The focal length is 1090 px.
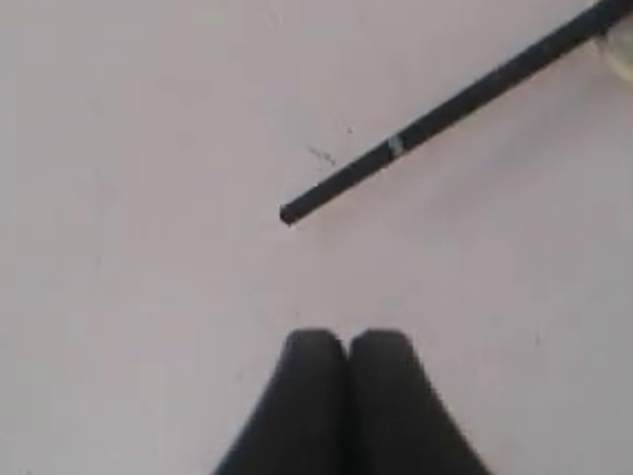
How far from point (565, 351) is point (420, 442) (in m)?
0.365

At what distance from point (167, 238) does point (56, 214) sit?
0.055 metres

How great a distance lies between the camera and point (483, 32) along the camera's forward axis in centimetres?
48.6

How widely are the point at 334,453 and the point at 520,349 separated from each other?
0.363 m

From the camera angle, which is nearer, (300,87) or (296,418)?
(296,418)

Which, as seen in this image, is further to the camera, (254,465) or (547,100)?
(547,100)

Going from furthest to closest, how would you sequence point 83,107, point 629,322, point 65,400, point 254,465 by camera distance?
point 83,107 → point 65,400 → point 629,322 → point 254,465

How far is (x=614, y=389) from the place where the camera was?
43.9 centimetres

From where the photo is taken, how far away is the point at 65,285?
1.621 ft

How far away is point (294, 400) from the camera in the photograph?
102 mm

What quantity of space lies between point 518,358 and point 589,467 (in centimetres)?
4.8

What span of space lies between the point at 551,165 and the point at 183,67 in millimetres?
176

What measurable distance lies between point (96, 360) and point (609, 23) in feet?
0.871

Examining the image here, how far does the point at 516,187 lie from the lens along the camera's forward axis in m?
0.467

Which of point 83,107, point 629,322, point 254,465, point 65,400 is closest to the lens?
point 254,465

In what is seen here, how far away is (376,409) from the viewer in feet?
0.328

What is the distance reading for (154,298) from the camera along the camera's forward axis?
485mm

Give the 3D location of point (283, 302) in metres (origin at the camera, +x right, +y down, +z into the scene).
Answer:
(-0.014, 0.028, 0.473)

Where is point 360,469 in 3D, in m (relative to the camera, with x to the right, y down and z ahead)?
(0.004, 0.020, 0.099)

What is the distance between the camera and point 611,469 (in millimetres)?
431

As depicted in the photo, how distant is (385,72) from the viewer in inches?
19.27

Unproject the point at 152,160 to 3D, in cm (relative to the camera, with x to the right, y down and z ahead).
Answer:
(-7.5, -3.5, 50.1)

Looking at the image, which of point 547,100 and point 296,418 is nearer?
point 296,418
